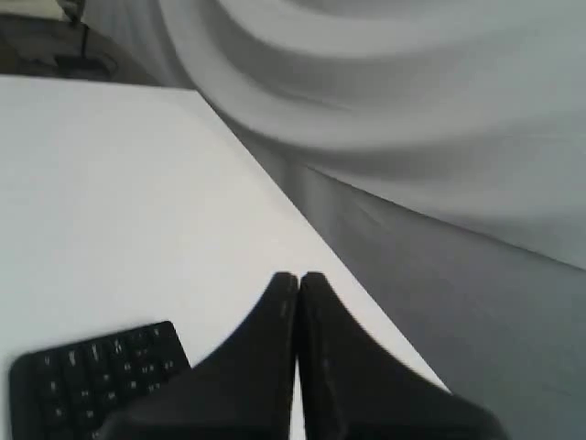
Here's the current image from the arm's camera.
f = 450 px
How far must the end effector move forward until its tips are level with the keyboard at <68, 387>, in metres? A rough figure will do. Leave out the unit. 0.20
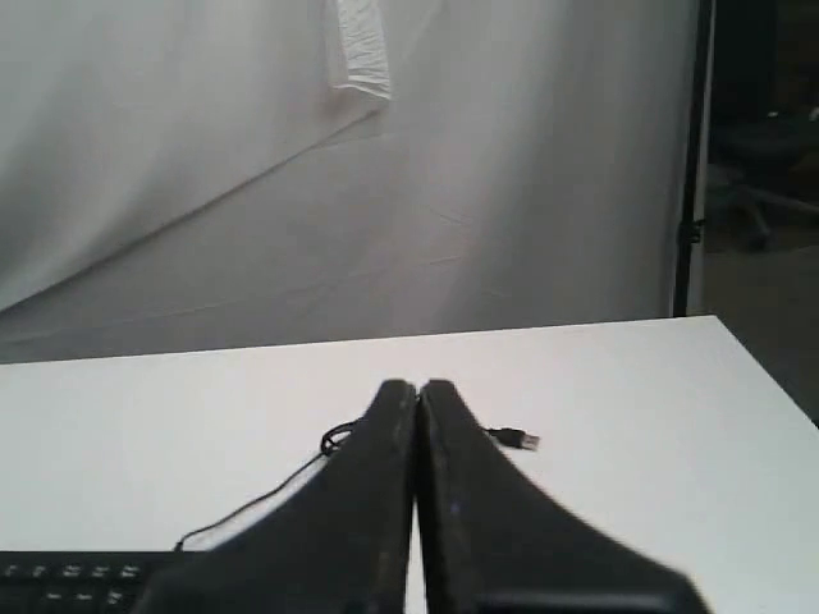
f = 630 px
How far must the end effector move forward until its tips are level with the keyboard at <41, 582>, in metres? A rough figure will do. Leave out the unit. 0.19
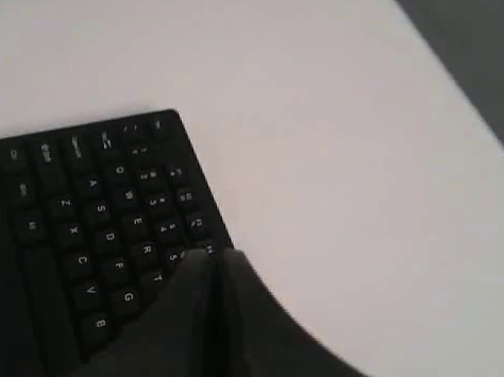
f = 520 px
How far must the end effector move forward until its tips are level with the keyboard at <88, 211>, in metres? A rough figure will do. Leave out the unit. 0.19
